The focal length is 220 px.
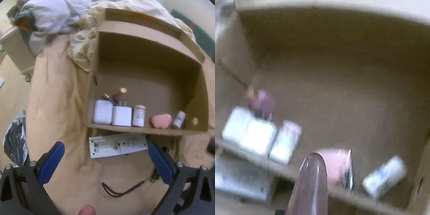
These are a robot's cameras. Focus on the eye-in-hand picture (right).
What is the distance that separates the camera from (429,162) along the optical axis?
0.18 meters

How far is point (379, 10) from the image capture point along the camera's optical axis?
216mm

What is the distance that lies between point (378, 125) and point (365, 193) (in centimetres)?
8.6

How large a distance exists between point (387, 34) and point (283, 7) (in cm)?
13.3

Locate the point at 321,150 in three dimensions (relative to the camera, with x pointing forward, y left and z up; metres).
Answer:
(0.266, 0.001, -0.053)

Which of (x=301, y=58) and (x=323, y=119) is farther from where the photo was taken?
(x=301, y=58)

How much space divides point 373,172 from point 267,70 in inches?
9.06

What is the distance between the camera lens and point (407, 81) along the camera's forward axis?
0.28 m

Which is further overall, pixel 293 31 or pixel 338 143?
pixel 293 31

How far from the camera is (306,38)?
1.042 feet

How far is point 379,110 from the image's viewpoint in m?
0.28

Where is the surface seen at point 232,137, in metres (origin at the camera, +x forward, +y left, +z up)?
(0.283, 0.123, -0.038)

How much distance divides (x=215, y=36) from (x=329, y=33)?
38.8 centimetres

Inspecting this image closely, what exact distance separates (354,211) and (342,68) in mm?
196

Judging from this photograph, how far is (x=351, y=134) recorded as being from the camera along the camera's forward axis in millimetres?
269

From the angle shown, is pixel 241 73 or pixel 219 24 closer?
pixel 241 73

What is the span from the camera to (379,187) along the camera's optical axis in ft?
0.71

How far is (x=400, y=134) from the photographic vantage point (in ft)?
0.84

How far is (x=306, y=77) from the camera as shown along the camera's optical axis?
0.33 metres

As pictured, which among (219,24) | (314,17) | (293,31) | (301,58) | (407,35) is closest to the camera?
(407,35)

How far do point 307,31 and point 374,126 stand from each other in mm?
158

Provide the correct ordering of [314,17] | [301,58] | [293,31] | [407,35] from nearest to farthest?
[407,35], [314,17], [293,31], [301,58]

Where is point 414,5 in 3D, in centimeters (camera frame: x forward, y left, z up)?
(22.1, -10.5, 12.4)
